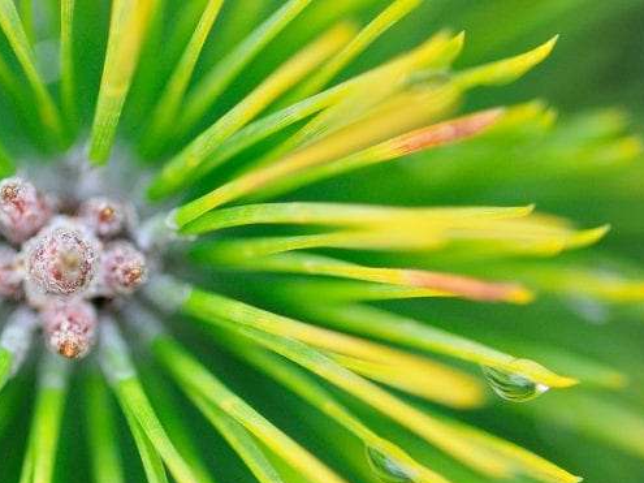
Operator: What's the z-distance of the bud cluster from the camera, in metres? Digits only.
Robot: 0.129
Operator: How far apart are the bud cluster at <61, 259> and the water droplet at <513, 384> in real space, point to point, in metres? Digits only.
Robot: 0.037
Operator: what is distance of the yellow pine needle at <354, 215> to the camera
Measure in metres. Digits only.
Robot: 0.113
Operator: What's the camera's distance to the pine bud at <63, 258>, in metres? Digits only.
Robot: 0.129
Operator: The water droplet at <513, 384> nearer to the lens than point <515, 154>? (yes/no)
Robot: Yes.
